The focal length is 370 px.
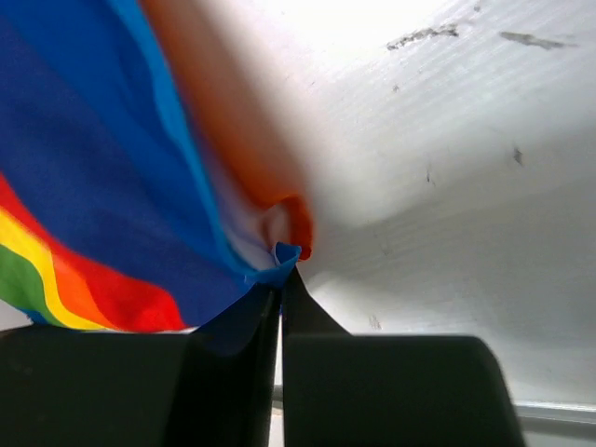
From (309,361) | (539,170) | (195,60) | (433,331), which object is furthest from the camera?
(433,331)

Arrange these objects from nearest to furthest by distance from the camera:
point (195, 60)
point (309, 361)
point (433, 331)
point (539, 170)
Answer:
point (309, 361)
point (539, 170)
point (195, 60)
point (433, 331)

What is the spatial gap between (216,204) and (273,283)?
40 millimetres

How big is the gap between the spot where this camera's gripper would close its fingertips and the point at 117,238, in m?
0.087

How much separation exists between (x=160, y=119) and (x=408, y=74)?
85mm

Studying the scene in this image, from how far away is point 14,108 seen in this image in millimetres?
146

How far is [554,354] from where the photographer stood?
0.122 m

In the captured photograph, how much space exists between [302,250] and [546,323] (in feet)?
0.287

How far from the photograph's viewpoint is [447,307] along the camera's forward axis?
0.432 ft

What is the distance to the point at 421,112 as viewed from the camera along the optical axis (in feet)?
0.296

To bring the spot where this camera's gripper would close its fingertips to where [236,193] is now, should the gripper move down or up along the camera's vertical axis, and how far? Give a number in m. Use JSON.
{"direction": "up", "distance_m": 0.029}

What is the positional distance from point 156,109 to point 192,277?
8.2cm

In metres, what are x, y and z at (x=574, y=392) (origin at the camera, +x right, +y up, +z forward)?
(0.101, -0.062, 0.130)

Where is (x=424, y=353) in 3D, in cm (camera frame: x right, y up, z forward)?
(1.1, -1.1, 3.1)

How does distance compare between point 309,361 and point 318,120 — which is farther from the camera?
point 318,120

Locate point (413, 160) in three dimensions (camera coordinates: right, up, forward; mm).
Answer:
(32, 18, 100)

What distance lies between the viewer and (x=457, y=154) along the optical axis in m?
0.093

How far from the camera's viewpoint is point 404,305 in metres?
0.143

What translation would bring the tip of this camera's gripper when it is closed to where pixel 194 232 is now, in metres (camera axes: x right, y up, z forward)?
(-0.038, 0.014, 0.004)

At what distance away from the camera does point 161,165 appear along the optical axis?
13.9 cm

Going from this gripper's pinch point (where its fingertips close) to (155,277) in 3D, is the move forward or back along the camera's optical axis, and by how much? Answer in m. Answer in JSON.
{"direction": "forward", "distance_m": 0.035}

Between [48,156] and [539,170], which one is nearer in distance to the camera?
[539,170]

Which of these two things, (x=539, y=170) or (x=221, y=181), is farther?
(x=221, y=181)

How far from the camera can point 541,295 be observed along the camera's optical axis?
0.358 feet

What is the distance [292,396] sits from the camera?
30mm

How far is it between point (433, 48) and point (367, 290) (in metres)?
0.093

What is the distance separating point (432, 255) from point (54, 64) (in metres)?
0.149
